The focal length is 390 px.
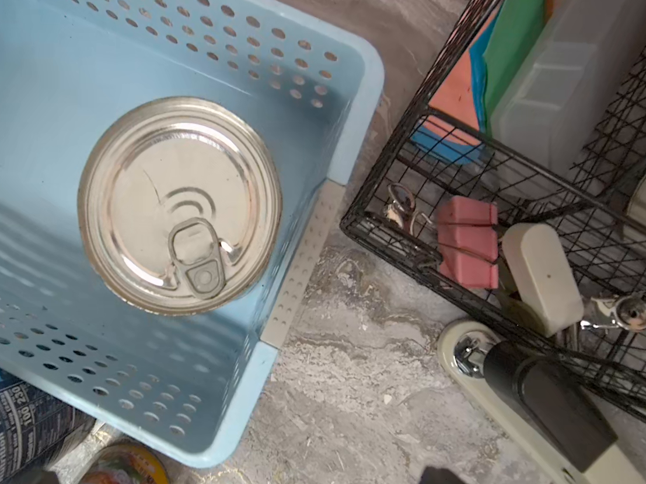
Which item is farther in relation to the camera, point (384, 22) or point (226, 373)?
point (384, 22)

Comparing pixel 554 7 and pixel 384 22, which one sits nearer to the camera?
pixel 554 7

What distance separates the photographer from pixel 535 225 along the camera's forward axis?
245mm

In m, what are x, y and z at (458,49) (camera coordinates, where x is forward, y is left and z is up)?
(0.200, -0.058, 0.081)

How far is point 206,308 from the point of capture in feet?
0.513

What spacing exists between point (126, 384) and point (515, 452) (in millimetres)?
252

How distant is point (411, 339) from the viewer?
279 mm

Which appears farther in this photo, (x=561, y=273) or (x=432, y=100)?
(x=561, y=273)

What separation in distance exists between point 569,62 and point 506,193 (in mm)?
73

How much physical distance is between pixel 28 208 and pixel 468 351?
318 millimetres

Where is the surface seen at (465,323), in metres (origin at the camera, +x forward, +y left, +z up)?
(0.277, -0.089, -0.050)

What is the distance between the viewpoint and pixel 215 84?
0.280 meters

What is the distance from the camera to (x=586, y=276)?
0.287 meters

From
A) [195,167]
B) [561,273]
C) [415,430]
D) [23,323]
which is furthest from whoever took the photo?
[415,430]

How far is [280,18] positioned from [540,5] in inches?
4.83

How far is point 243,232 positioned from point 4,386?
13.7 cm

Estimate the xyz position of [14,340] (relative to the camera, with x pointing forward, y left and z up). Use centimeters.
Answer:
(18.0, 16.6, -4.9)

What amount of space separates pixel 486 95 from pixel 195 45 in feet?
0.571

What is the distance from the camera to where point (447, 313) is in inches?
11.19

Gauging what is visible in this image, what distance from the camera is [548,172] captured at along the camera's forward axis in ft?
0.703

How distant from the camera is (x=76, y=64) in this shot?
268 millimetres

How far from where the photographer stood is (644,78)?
1.030 feet

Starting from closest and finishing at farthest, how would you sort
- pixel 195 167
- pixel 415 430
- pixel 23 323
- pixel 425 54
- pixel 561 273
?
pixel 195 167, pixel 23 323, pixel 561 273, pixel 415 430, pixel 425 54
